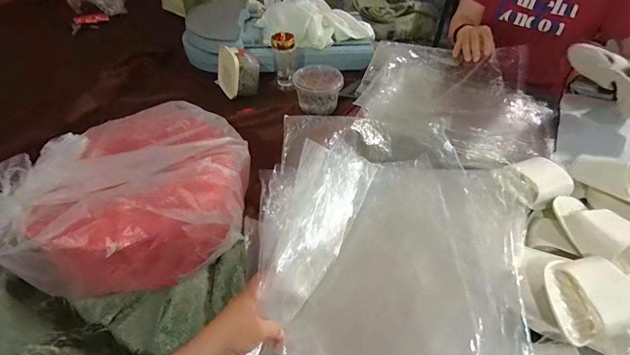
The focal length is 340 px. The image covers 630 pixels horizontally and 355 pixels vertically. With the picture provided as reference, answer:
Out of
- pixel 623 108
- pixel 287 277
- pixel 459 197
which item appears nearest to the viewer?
pixel 287 277

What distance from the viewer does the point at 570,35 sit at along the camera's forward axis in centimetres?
82.4

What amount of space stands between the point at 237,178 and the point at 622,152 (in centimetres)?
79.2

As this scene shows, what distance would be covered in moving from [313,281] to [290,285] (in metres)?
0.04

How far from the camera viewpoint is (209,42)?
0.85 meters

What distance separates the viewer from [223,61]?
824 millimetres

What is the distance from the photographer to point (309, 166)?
18.74 inches

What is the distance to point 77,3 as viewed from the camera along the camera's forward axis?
1.20 m

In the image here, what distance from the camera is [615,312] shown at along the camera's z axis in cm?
37.7

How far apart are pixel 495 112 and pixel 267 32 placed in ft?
1.98

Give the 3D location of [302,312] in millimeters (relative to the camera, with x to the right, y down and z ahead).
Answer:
(-15, 171, 434)

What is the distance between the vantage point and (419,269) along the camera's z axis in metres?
0.44

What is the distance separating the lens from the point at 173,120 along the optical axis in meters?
0.54

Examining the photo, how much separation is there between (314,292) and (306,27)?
676 mm

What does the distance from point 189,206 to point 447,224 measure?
34.5 cm

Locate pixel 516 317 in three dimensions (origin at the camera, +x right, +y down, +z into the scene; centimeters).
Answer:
(23.0, 15.9, 37.5)

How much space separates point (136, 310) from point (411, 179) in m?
0.44

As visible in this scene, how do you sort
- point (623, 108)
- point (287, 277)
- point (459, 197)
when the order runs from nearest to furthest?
point (287, 277) → point (459, 197) → point (623, 108)

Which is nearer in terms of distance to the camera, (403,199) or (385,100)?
(403,199)

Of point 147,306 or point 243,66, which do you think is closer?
point 147,306

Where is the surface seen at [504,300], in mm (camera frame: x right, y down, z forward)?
(223, 144, 389)

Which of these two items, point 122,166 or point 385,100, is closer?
point 122,166

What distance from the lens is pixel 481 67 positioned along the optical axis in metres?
0.78
